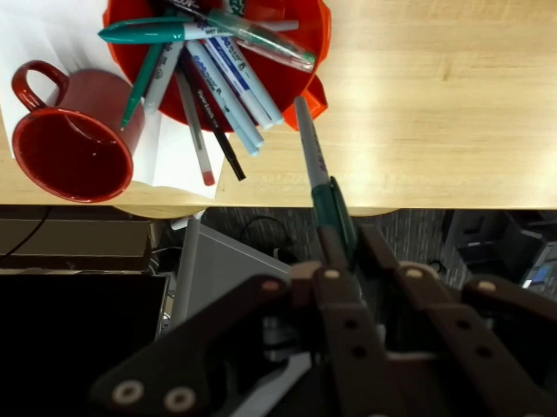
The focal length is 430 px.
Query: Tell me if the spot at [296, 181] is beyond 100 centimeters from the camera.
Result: no
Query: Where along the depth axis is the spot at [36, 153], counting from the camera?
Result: 34.9 centimeters, roughly.
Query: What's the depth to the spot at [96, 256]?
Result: 158.8 centimeters, roughly.
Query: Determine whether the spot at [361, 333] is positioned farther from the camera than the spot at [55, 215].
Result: no
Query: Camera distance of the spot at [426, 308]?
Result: Looks like 10.3 centimeters.
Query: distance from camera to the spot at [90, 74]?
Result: I'd estimate 36.0 centimeters.
